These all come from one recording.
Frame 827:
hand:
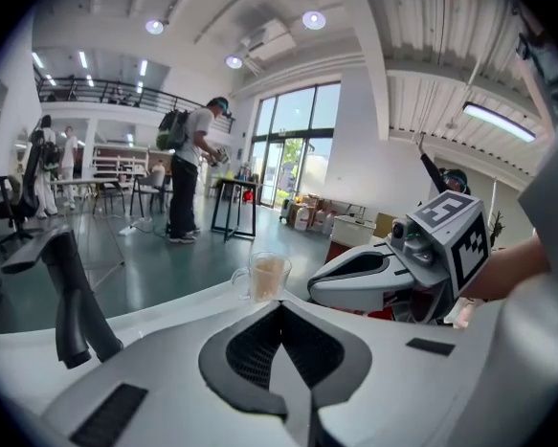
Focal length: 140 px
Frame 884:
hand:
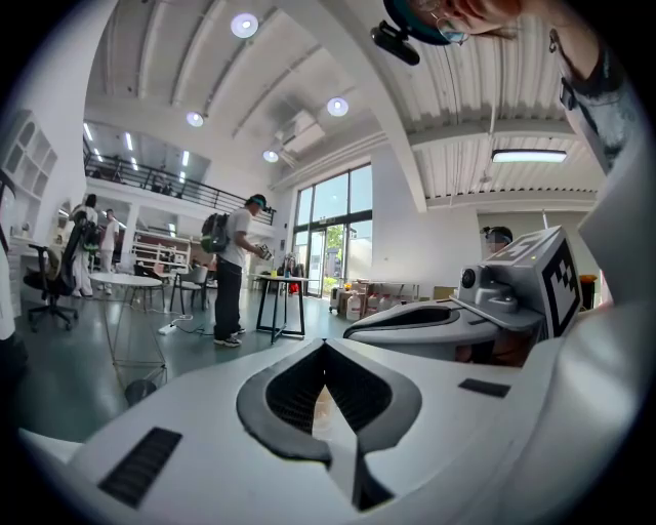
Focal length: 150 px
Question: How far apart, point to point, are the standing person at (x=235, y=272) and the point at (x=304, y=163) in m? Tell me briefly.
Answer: Somewhere around 5.36m.

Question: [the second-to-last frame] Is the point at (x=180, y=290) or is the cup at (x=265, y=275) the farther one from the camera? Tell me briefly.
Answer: Probably the point at (x=180, y=290).

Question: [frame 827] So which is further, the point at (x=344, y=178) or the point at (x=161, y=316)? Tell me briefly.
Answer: The point at (x=344, y=178) is more distant.

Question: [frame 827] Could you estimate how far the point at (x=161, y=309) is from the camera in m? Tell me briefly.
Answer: The point at (x=161, y=309) sits about 0.19m away.

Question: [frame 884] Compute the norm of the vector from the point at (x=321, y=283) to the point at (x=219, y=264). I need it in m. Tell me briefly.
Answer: 3.84m or so.

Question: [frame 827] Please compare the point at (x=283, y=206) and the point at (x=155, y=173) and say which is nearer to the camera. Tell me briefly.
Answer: It's the point at (x=155, y=173).

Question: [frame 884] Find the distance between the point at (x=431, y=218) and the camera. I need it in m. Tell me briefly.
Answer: 3.00m, roughly.

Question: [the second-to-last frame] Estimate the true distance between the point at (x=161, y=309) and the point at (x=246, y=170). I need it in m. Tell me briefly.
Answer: Close to 5.47m.

